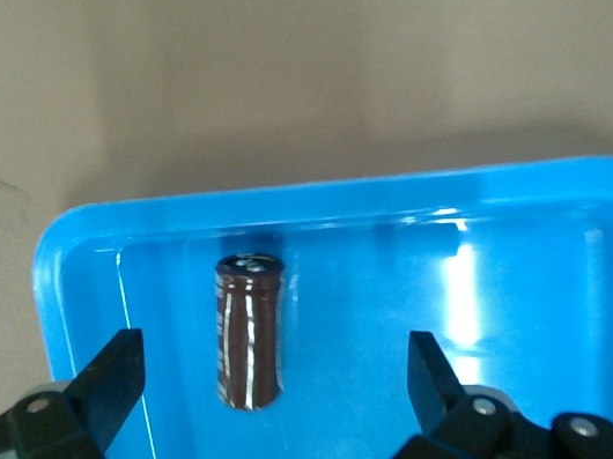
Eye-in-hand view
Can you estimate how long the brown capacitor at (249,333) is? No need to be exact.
7 cm.

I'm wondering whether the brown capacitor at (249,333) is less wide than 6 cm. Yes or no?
Yes.

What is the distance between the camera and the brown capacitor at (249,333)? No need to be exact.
19 cm.

